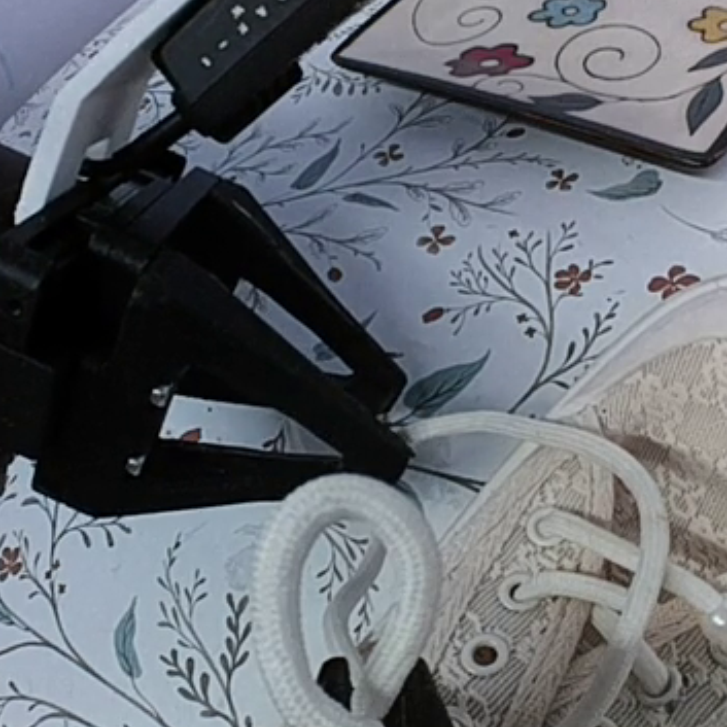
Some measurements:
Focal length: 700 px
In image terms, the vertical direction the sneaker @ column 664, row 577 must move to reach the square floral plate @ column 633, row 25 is up.
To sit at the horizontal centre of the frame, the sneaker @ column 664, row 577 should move left.
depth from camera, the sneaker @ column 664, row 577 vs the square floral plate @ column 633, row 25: closer
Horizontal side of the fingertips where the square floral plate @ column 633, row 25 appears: right
